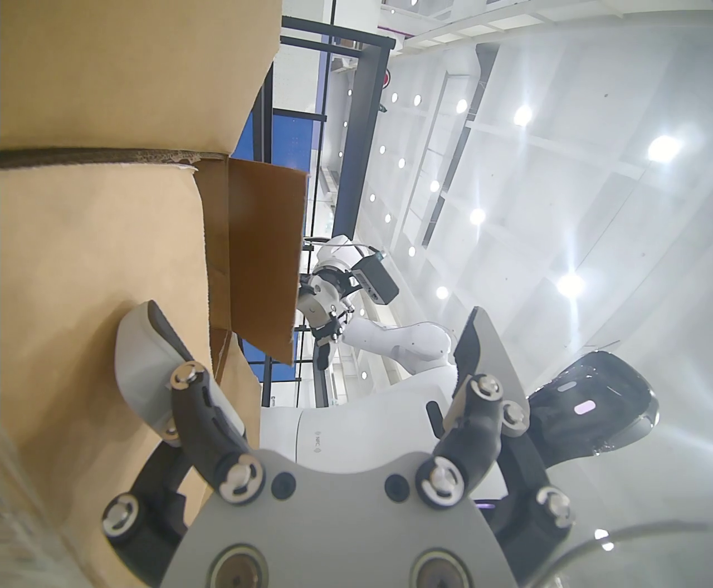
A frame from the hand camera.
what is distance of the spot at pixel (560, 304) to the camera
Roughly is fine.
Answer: about 3.8m
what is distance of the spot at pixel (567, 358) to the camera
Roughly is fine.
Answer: about 3.8m
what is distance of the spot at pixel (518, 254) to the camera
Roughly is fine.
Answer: about 4.0m
